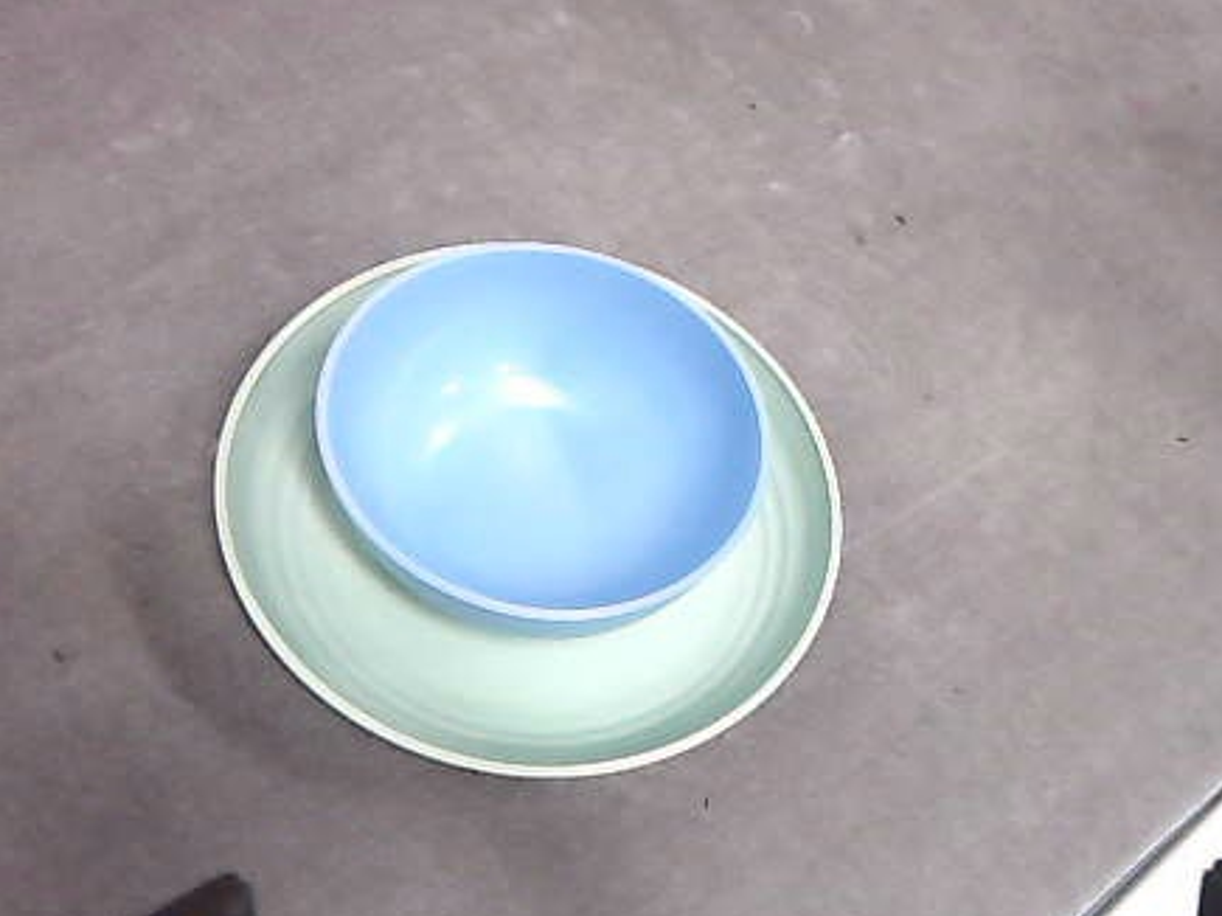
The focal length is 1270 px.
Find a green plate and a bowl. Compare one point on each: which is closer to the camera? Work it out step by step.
Green plate: pixel (495, 701), depth ≈ 39.6 cm
Bowl: pixel (546, 434), depth ≈ 44.3 cm
Comparison: 39.6 < 44.3
Answer: green plate
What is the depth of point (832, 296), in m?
0.512
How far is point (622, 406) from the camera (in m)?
0.449
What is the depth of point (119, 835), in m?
0.360
